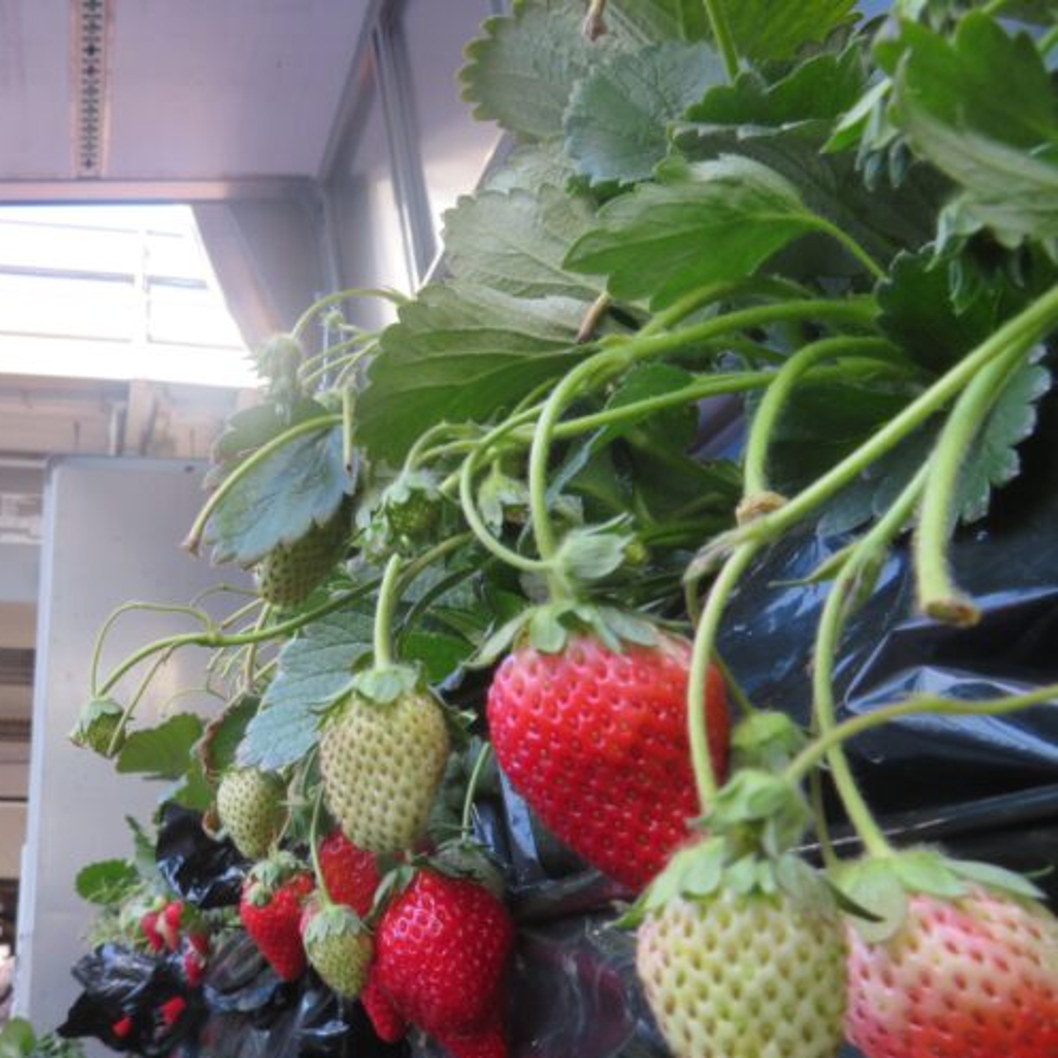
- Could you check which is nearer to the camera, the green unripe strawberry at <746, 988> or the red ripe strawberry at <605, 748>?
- the green unripe strawberry
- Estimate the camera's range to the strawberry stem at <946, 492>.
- about 29.1cm
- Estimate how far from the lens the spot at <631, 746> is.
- about 35.2cm
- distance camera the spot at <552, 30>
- about 49.6cm
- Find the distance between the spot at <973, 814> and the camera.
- about 36.0cm
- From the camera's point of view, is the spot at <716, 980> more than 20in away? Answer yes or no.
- no
